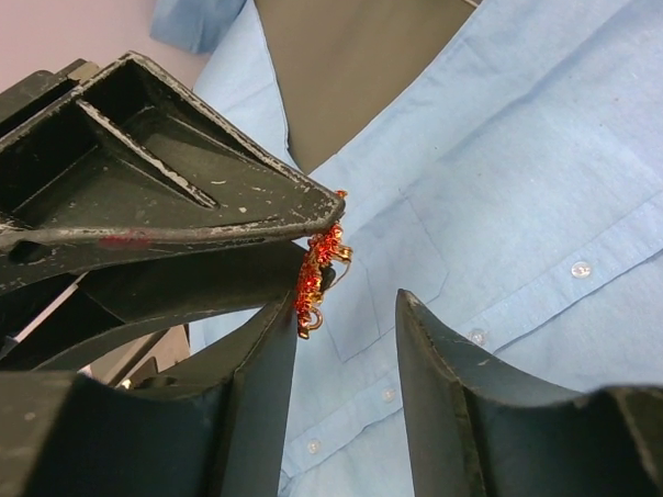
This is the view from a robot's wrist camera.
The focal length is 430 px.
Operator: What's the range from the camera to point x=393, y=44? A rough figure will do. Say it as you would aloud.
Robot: Sixteen inches.
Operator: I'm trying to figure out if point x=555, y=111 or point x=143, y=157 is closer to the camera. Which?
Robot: Point x=143, y=157.
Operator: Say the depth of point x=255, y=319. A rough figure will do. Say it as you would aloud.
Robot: Five inches.
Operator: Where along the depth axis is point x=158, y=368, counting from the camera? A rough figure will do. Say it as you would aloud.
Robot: Twenty-two inches.
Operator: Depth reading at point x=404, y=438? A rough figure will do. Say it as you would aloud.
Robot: Thirteen inches.
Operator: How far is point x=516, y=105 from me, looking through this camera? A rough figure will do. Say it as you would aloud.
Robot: Thirteen inches.
